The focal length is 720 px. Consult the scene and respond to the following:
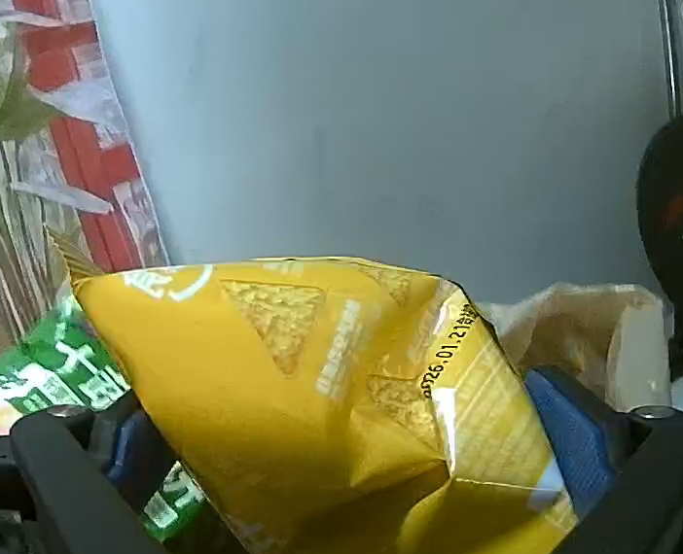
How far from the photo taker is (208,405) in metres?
0.110

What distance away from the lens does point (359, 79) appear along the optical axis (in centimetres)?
121.9

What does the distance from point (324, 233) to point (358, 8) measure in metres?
0.398

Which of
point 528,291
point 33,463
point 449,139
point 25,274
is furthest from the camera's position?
point 528,291

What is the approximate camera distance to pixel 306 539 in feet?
0.377

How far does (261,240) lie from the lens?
1.218m

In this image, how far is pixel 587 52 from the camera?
1.359 m

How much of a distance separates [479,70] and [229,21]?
47.6 centimetres

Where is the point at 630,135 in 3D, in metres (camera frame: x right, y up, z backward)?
(0.615, 0.292, -1.432)

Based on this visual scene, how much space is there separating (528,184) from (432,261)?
0.821 ft

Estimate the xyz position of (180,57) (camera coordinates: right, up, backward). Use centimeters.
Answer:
(-25.9, 34.5, -109.7)

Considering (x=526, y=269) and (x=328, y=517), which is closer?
(x=328, y=517)

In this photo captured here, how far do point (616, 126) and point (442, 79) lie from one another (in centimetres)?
42.1

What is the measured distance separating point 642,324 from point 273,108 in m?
1.013

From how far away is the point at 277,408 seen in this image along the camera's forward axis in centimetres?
11.0

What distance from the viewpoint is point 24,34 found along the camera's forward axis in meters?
0.707

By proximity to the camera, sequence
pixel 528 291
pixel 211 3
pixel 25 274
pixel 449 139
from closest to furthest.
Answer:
pixel 25 274 → pixel 211 3 → pixel 449 139 → pixel 528 291

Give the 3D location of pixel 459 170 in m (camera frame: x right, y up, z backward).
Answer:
(0.219, 0.196, -1.323)

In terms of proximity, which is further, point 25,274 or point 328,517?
point 25,274

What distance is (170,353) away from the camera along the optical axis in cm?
11.3

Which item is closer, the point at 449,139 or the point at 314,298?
the point at 314,298

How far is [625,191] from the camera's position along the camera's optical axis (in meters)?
1.456

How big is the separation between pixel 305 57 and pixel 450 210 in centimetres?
39.3
